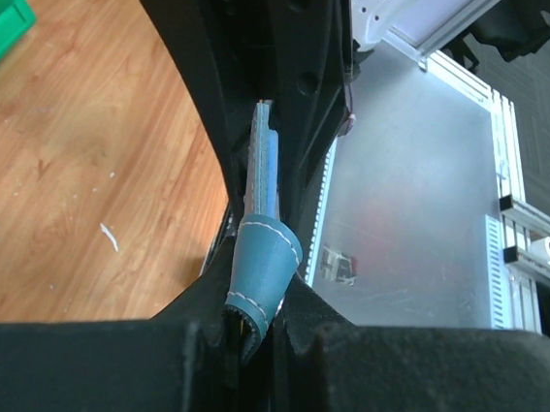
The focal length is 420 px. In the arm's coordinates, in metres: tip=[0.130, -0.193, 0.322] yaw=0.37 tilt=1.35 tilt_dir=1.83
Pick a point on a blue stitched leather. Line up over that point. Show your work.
Blue stitched leather: at (265, 264)
Going straight down, the gripper lands at: (119, 329)
Error right in the image ≈ -0.019 m, ignoring height (the point only appears right of the landing spot because of the viewpoint)
Error up in the image ≈ -0.023 m, ignoring height (the point only appears above the landing spot because of the viewpoint)
Image right, in the arm's axes = (cos(yaw), sin(yaw)) = (cos(0.37), sin(0.37)) = (0.932, 0.362)
Image up, in the arm's axes = (-sin(yaw), cos(yaw)) = (-0.362, 0.932)
Move = error right * image right + error up * image up = -0.019 * (0.932, 0.362) + (-0.023) * (-0.362, 0.932) = (-0.009, -0.028) m
Goal = tip + move = (0.130, -0.193) + (-0.009, -0.028) = (0.121, -0.221) m
Length of the move = sqrt((-0.009)^2 + (-0.028)^2) = 0.029 m
Already lined up (within 0.02 m)? 0.029 >= 0.02, so no
